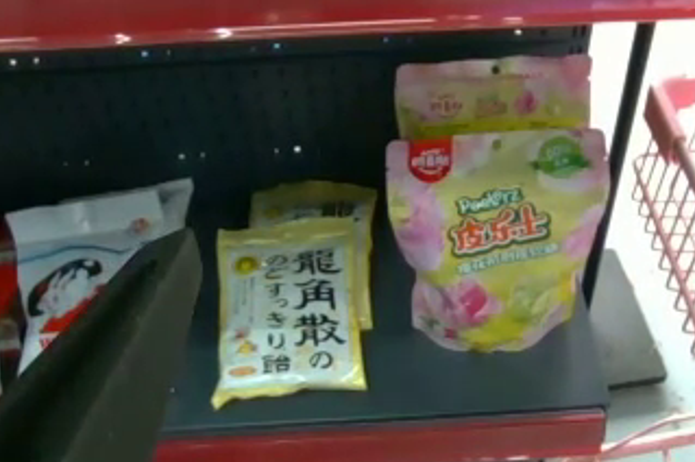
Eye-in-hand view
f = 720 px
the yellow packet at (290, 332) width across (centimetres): 11.7
